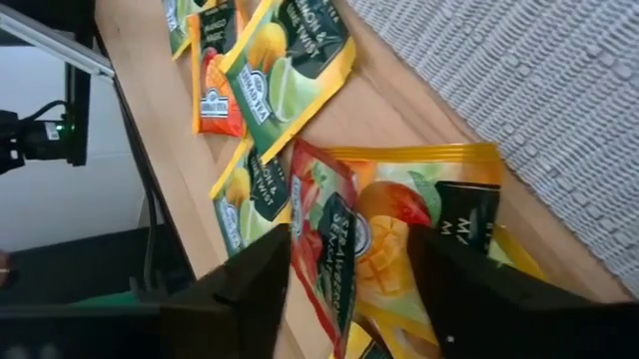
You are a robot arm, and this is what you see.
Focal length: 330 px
(1) If the red strawberry packet at (324, 248) and the yellow mango packet at (429, 199) swapped places, on which side of the red strawberry packet at (324, 248) would the yellow mango packet at (429, 199) then be in the image, right or left?
Solution: Left.
(2) Were this image turned on its side clockwise, would the red strawberry packet at (324, 248) be shown above or below the yellow mango packet at (429, 199)?
Solution: Above.
